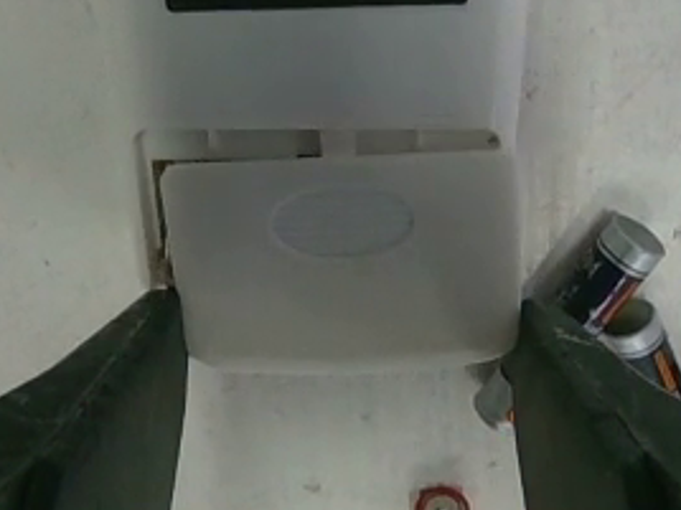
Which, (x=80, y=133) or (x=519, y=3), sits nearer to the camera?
(x=519, y=3)

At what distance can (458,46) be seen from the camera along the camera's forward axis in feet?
0.40

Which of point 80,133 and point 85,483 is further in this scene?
point 80,133

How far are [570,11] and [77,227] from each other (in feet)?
0.27

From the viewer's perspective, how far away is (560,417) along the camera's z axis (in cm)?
11.2

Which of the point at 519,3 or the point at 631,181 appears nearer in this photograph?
the point at 519,3

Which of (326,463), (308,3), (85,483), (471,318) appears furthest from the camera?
(326,463)

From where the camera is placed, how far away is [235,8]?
11.9 cm

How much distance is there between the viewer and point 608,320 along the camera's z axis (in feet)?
0.52

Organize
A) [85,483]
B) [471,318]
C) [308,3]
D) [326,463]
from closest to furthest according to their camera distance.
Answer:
[85,483] < [308,3] < [471,318] < [326,463]

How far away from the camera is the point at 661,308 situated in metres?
0.17

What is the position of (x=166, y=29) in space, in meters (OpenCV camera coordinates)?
(-0.021, -0.027, 0.120)

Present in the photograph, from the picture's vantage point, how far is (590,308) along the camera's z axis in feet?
0.52

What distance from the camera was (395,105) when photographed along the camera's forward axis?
0.411 feet

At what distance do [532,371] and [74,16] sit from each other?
0.262 ft

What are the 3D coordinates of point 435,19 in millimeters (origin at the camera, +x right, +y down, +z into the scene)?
(11, -28, 119)

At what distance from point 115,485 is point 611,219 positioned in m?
0.09

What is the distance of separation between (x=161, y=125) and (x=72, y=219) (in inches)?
1.54

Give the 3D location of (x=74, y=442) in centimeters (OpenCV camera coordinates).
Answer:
(-2.4, 1.7, 9.2)

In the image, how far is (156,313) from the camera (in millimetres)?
134

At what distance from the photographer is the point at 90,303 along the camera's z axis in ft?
0.56
